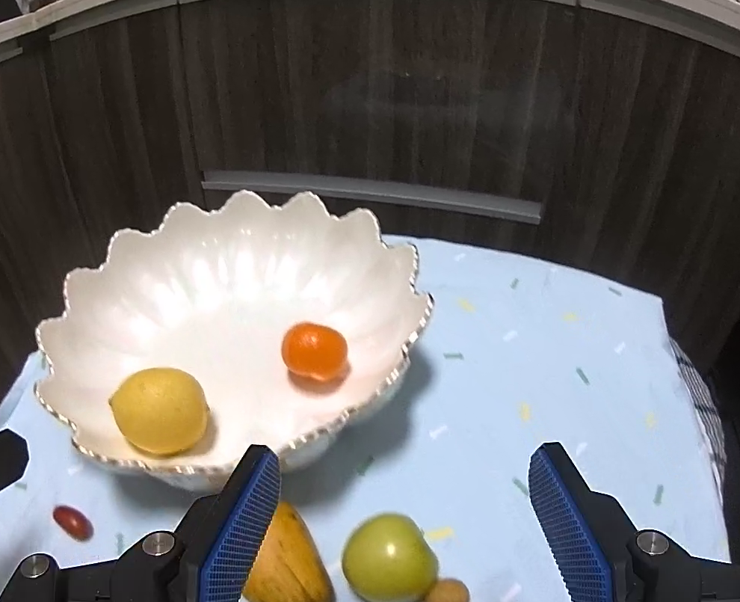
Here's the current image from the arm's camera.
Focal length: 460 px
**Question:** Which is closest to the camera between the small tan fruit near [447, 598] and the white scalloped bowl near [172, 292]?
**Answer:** The small tan fruit

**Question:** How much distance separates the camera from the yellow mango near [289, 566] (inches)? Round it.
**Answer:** 8 in

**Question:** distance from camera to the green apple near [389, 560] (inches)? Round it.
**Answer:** 7 in

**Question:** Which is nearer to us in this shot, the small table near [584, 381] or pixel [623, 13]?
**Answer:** The small table near [584, 381]

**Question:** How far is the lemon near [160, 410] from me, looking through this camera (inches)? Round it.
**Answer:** 10 in

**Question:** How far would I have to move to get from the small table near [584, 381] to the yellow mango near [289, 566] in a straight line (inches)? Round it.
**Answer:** 10 in

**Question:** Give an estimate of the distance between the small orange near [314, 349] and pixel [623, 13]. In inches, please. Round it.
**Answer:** 22 in

